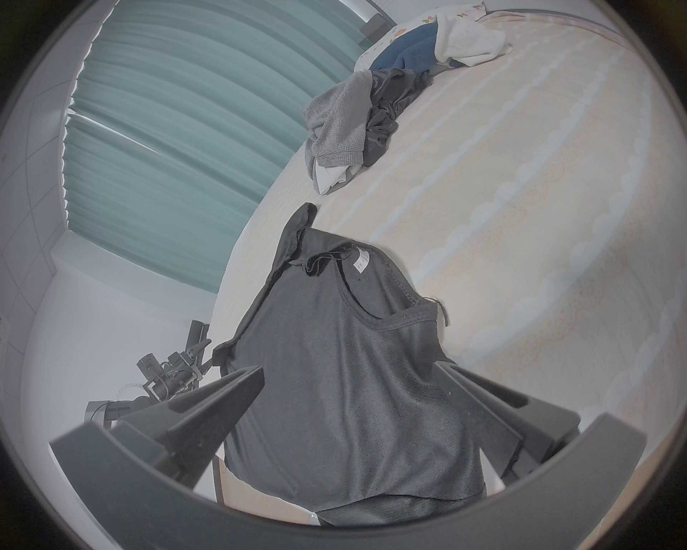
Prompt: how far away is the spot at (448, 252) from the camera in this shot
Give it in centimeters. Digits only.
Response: 13.8

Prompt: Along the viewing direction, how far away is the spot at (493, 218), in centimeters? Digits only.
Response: 11.6

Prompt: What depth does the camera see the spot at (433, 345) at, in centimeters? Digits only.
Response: 11.9

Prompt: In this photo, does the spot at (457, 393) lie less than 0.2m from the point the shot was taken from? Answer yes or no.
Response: yes

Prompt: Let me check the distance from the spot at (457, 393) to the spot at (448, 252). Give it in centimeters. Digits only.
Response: 10.8

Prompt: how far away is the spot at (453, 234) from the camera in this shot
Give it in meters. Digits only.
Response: 0.139

